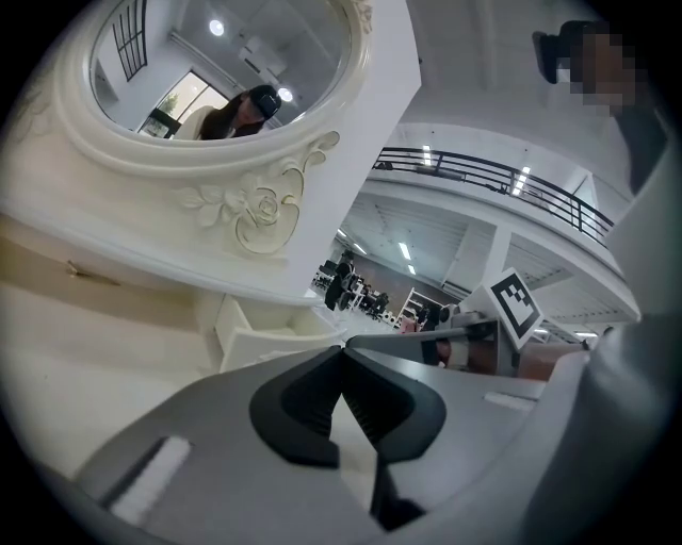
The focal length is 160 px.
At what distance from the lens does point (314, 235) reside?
432mm

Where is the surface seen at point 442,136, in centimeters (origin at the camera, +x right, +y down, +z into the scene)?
(232.6, -306.2, 265.3)

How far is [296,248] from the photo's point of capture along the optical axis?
0.394m

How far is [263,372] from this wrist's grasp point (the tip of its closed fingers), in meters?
0.063

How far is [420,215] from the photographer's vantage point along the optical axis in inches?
119.59

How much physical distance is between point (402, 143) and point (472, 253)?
3.117 meters

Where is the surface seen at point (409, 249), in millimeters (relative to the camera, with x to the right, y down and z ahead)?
(1989, -608, 4393)

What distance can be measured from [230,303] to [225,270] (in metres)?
0.115

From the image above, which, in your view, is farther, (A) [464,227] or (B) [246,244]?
(A) [464,227]

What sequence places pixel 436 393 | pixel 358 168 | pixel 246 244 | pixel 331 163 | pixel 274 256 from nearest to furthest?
pixel 436 393
pixel 246 244
pixel 274 256
pixel 331 163
pixel 358 168

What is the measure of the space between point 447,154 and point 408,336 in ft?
11.989

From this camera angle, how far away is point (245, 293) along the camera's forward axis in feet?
0.517

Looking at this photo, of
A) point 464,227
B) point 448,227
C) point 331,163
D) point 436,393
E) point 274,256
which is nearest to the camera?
point 436,393

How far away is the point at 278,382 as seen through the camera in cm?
6.1

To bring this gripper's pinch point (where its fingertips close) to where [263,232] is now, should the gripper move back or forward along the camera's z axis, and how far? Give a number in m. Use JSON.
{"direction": "forward", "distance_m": 0.171}

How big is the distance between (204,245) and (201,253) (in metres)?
0.014

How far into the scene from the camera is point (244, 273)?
0.886ft

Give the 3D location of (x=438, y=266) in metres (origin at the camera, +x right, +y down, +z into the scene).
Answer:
(2.826, -0.116, 4.224)

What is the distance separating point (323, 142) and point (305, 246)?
25.3cm

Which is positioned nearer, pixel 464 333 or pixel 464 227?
pixel 464 333

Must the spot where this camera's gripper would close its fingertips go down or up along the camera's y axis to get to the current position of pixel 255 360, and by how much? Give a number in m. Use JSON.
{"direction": "down", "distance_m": 0.026}

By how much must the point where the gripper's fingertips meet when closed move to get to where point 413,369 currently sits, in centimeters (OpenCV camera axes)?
(3.0, -0.2, -3.9)

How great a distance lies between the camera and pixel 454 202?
2064mm

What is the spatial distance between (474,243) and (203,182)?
3.930m

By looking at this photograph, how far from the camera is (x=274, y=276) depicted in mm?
336

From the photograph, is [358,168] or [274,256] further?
[358,168]

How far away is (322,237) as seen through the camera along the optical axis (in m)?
0.464
